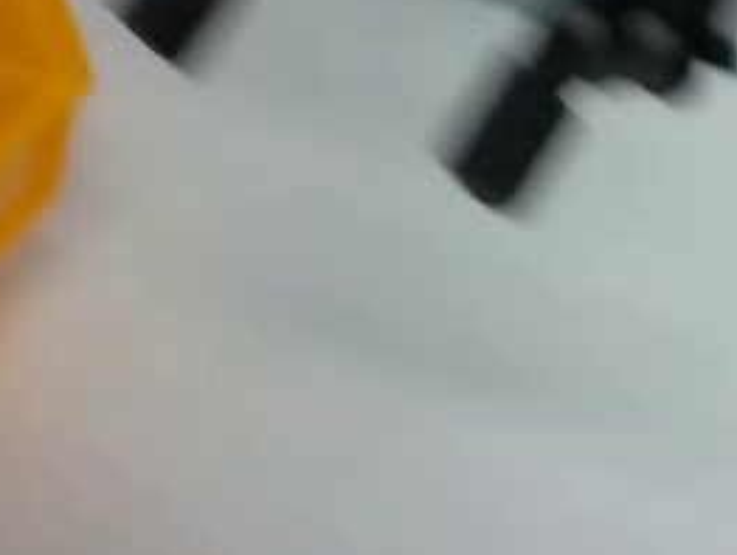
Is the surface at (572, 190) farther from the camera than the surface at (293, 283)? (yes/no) yes
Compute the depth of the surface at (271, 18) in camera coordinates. around 0.711 m
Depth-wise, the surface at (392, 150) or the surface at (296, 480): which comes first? the surface at (296, 480)
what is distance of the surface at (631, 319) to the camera around 0.564 m
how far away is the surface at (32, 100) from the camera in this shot around 0.476 m
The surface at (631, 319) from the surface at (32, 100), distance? around 0.209 m
